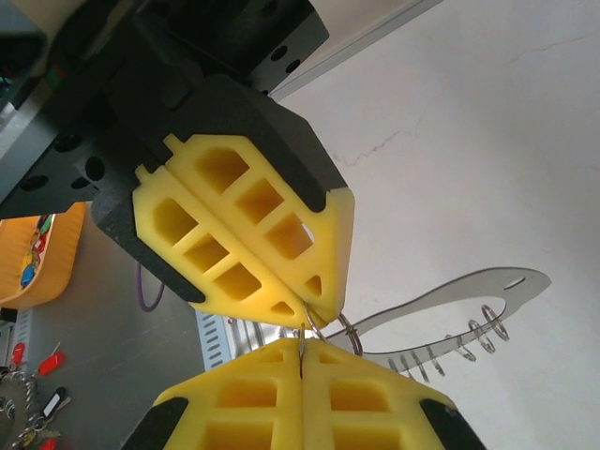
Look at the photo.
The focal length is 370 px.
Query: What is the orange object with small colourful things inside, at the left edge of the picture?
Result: A plastic bin
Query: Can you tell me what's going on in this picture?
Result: Yellow gripper fingers hold a small metal ring next to a flat, curved metal piece with a row of rings, with an orange bin and some keys off to the left.
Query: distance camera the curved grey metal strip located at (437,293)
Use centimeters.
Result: approximately 39.5cm
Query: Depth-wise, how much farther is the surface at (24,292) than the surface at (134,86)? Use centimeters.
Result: approximately 51.8cm
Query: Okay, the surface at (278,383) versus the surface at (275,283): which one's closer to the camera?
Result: the surface at (278,383)
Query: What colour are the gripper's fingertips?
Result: The fingertips are yellow.
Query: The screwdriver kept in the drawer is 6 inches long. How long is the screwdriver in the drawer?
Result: 6 inches
